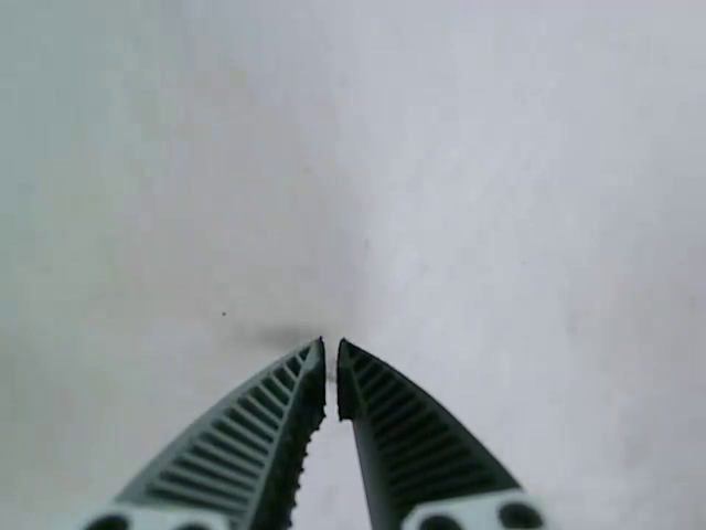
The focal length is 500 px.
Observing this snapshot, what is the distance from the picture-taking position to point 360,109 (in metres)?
0.120

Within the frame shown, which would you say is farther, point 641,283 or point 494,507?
point 641,283

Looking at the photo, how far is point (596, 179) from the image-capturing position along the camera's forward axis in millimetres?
126

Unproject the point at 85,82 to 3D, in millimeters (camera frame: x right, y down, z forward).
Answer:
(-62, -43, 115)

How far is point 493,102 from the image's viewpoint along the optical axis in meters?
0.121

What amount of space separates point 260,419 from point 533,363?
7.6 cm

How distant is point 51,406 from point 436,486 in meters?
0.101

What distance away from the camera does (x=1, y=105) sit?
4.52 inches

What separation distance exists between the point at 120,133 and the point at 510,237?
98mm

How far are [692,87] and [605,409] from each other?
0.086 metres

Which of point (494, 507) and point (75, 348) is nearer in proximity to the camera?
point (494, 507)

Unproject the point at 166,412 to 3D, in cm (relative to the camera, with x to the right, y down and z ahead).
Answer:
(-4.8, 3.7, 12.9)

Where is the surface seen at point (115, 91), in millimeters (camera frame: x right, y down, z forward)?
(-55, -41, 116)

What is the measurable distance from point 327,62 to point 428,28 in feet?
0.082

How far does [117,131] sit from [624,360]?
0.464ft

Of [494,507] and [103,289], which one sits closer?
[494,507]

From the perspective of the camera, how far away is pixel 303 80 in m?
0.118

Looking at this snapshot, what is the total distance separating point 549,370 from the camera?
5.27 inches

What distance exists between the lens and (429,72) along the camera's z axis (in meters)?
0.119

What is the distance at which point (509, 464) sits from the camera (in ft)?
0.454

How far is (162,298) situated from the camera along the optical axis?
0.409ft
